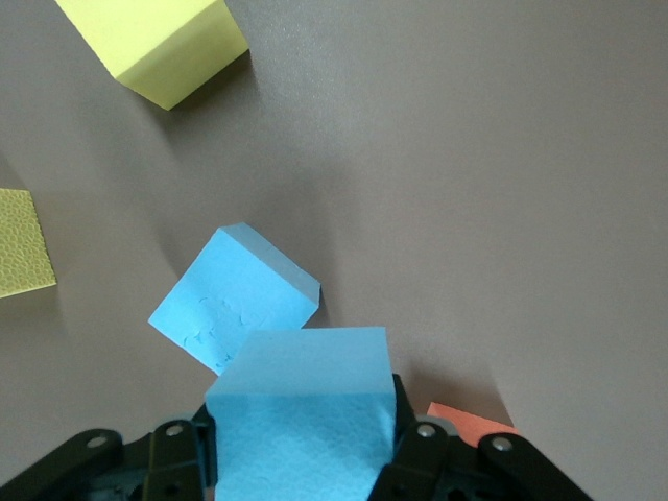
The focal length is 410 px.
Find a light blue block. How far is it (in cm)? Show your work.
Location: (303, 407)
Endpoints: (211, 414), (395, 414)
Apparent size = 395 - 211 = 184 px
True size ≈ 5.6 cm
Depth = focal length * true size / apparent size = 410 * 5.6 / 184 = 12.5 cm
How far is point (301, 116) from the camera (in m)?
0.24
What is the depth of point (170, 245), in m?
0.25
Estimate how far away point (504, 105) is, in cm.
24.3
